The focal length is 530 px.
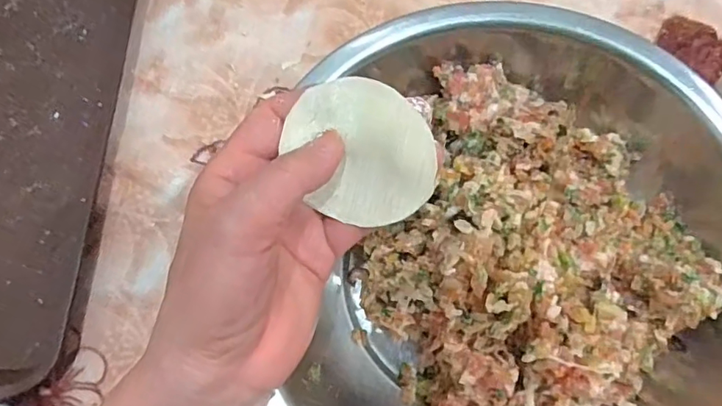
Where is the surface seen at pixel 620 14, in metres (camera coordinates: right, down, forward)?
(0.189, -0.138, 0.386)

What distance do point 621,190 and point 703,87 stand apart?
7.0cm

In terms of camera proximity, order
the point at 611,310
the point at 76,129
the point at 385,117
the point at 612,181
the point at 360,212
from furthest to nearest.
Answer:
the point at 76,129
the point at 612,181
the point at 611,310
the point at 360,212
the point at 385,117

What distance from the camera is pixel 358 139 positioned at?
236mm

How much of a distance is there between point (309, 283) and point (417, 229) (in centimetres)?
7.6

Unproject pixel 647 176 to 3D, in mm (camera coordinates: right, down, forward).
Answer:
(250, -23, 462)

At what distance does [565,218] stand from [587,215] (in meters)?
0.012

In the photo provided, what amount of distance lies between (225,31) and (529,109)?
22.4cm

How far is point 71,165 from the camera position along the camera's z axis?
0.357 meters

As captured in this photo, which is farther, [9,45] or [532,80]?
[9,45]

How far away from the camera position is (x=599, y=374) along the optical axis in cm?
27.3

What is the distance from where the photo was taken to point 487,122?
12.61 inches

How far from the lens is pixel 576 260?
295 mm

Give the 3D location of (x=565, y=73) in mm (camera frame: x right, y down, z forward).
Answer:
(133, -84, 344)

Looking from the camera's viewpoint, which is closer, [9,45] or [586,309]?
[586,309]

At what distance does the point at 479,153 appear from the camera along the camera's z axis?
321mm

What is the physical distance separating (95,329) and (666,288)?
13.16 inches

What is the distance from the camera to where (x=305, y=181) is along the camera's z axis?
0.219m

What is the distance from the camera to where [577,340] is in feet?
0.941

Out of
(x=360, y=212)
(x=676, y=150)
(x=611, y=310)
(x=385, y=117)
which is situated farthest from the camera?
(x=676, y=150)

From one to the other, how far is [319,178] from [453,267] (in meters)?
0.095

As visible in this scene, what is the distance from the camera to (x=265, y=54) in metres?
0.382
